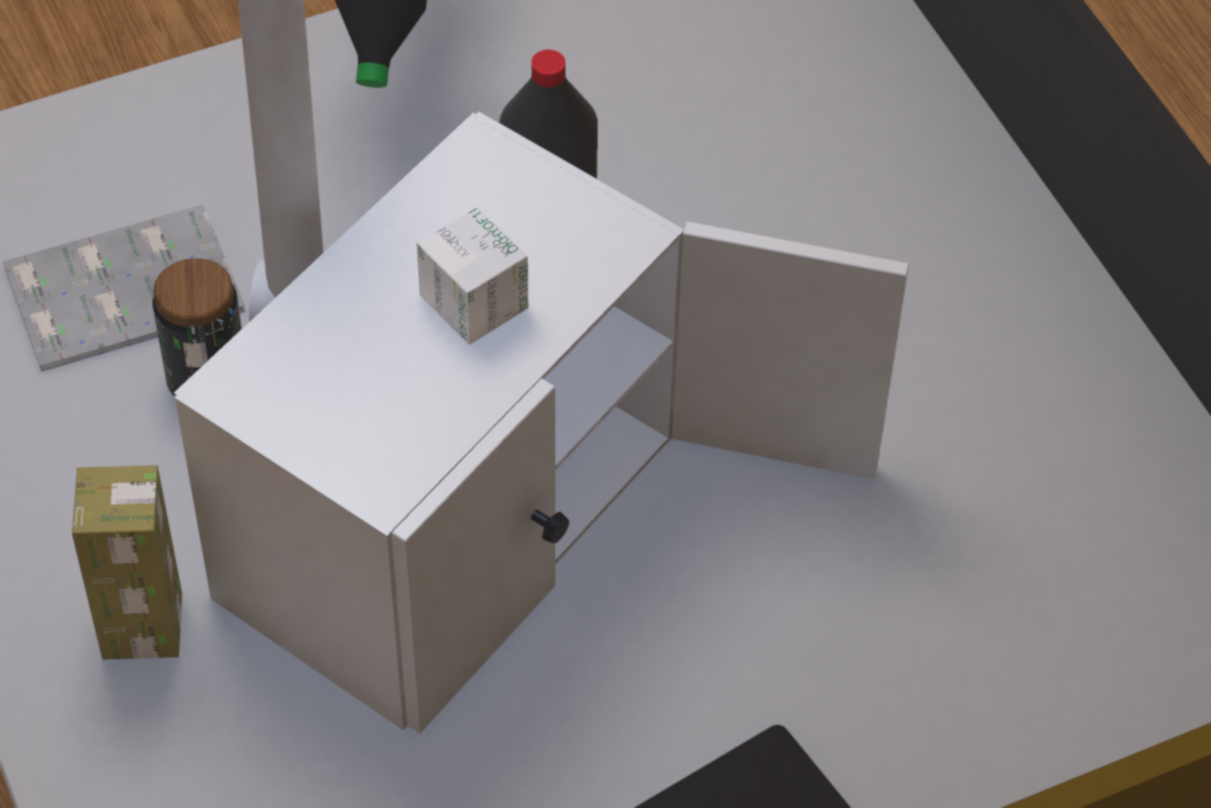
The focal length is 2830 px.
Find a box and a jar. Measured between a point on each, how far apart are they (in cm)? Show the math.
Box: at (473, 275), depth ≈ 224.5 cm
Jar: at (193, 316), depth ≈ 250.6 cm
Gap across the image ≈ 26.1 cm
Depth gap = 250.6 - 224.5 = 26.1 cm
Straight-line distance = √(gap across the image² + depth gap²) = √(26.1² + 26.1²) = 36.9 cm
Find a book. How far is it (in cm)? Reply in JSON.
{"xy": [105, 285], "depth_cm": 268.6}
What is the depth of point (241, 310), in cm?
268.1
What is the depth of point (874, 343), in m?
2.419
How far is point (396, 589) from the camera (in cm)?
224.1
